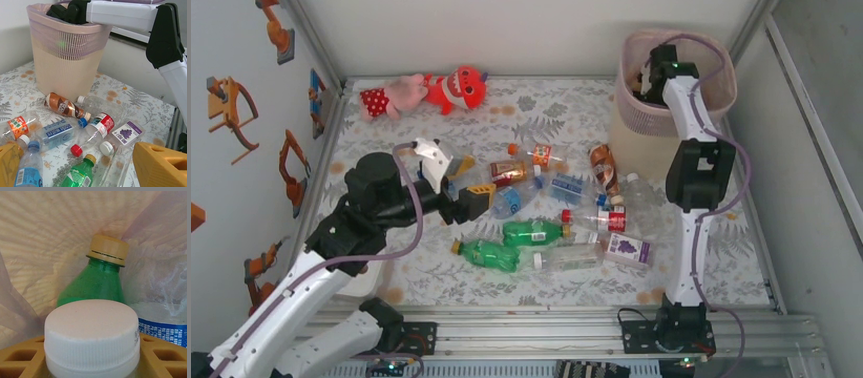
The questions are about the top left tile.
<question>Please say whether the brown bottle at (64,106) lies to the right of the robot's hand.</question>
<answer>no</answer>
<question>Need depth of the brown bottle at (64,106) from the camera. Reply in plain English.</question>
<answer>From where the picture was taken, the brown bottle at (64,106) is about 516 mm away.</answer>
